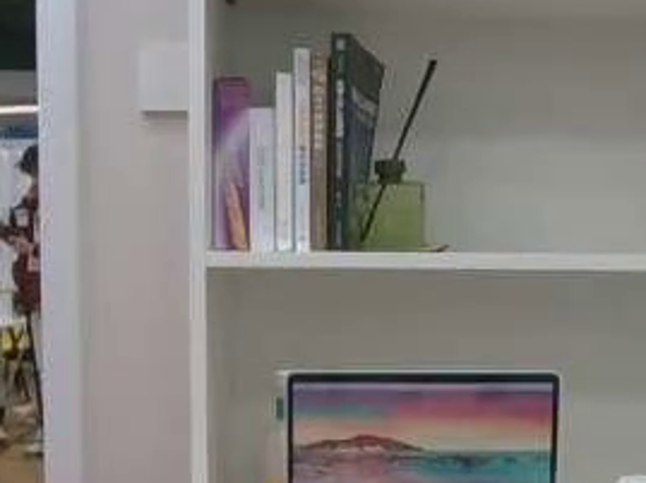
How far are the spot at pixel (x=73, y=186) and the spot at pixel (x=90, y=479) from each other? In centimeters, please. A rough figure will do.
Straight line: 41 cm.
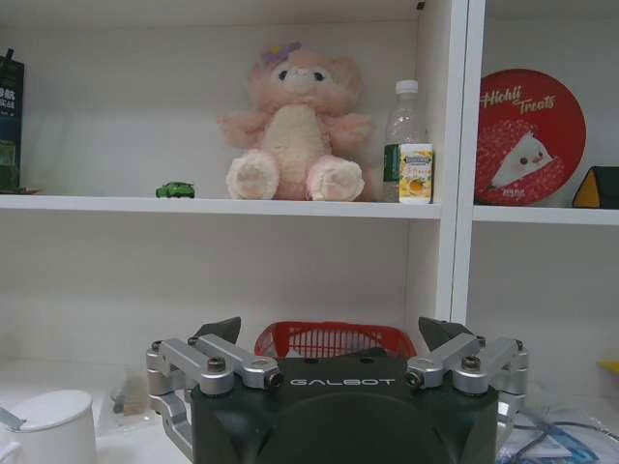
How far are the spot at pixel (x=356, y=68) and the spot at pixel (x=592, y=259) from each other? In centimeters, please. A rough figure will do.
Straight line: 54 cm.
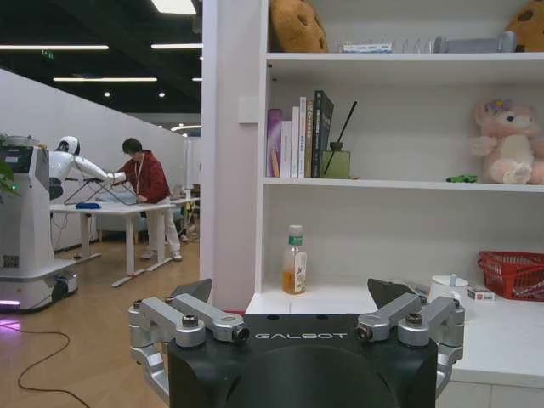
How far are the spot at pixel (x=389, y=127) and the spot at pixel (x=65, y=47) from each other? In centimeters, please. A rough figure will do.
Straight line: 542 cm.
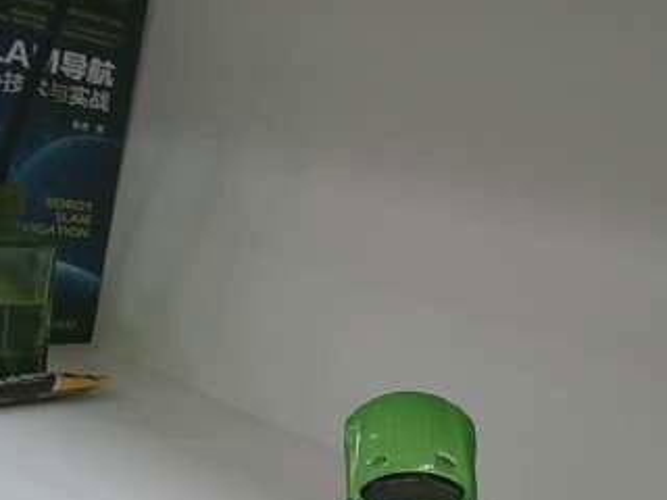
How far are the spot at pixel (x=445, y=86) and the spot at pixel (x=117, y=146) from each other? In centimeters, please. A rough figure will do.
Straight line: 26 cm.
